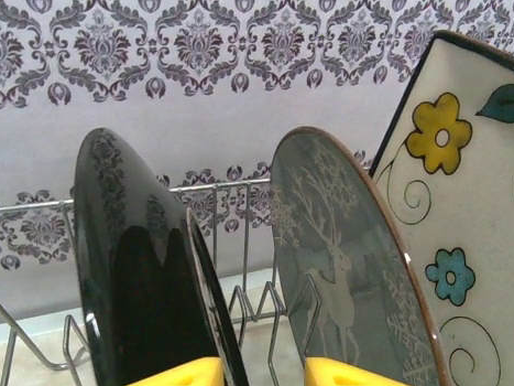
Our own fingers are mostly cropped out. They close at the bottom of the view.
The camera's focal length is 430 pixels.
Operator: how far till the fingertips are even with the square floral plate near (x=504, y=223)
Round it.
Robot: roughly 0.14 meters
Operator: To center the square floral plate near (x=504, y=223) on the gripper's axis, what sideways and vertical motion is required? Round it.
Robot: right by 0.13 meters, down by 0.03 meters
